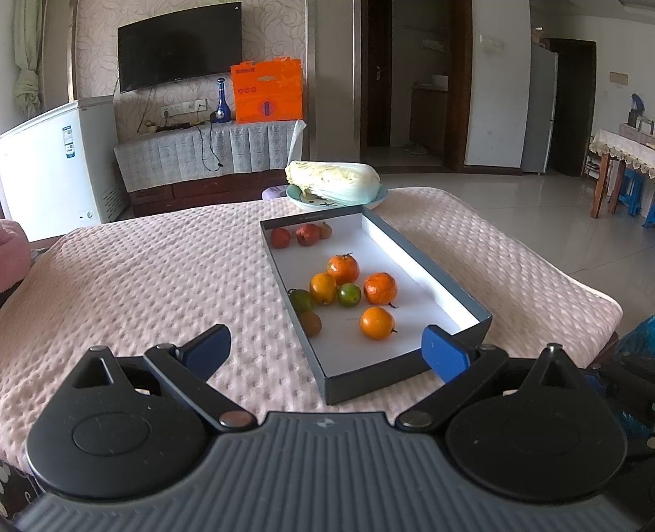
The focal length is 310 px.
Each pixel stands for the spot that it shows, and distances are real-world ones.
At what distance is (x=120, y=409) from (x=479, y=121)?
2.954 metres

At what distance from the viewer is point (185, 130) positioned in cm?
162.5

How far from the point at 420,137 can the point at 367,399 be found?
3523 mm

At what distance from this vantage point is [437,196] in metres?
0.661

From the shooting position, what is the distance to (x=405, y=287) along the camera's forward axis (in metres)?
0.375

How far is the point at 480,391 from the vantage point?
0.070 m

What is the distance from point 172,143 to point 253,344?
5.668ft

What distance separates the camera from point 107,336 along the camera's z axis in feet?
0.951

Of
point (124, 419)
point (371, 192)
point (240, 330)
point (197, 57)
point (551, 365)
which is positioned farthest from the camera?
point (197, 57)

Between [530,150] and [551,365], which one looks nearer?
[551,365]

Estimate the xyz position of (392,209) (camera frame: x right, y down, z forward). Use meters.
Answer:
(0.130, -0.094, 0.596)

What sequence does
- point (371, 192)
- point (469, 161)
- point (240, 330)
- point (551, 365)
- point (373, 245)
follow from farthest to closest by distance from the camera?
1. point (469, 161)
2. point (371, 192)
3. point (373, 245)
4. point (240, 330)
5. point (551, 365)

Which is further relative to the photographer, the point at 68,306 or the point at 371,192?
the point at 371,192

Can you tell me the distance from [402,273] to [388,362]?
0.627 ft

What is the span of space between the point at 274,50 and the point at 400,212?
74.22 inches

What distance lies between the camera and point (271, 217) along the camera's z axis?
567 millimetres

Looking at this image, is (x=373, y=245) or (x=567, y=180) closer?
(x=373, y=245)

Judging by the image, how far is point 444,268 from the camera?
1.352 feet

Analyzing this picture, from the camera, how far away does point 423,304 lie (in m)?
0.345

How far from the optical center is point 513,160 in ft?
8.573

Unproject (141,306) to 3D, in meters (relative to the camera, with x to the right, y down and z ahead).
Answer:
(-0.244, 0.065, 0.343)

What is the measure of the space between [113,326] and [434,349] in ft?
1.198

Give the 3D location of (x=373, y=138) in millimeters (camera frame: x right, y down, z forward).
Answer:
(532, -1375, 3356)
